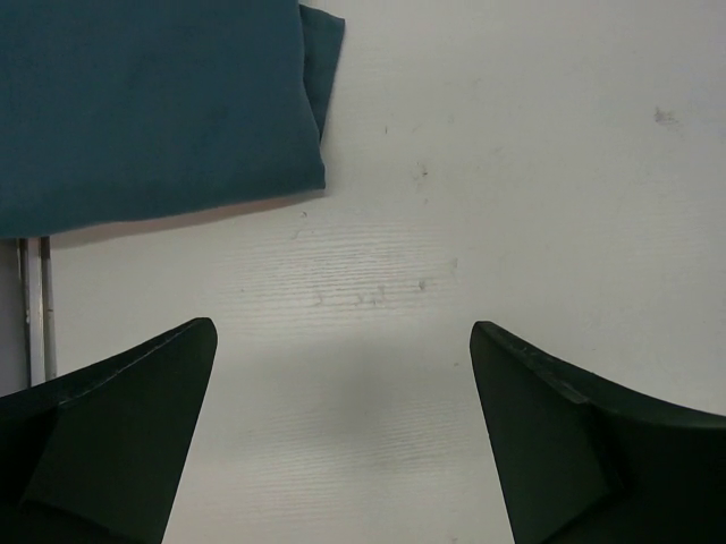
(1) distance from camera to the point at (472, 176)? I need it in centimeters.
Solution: 33.7 cm
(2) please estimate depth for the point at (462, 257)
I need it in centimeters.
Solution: 33.1 cm
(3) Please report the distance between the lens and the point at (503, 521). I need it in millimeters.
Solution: 314 mm
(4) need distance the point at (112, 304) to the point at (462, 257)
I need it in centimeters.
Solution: 26.4 cm
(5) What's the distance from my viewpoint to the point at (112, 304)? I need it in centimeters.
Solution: 33.0 cm
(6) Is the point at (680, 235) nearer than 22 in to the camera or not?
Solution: yes
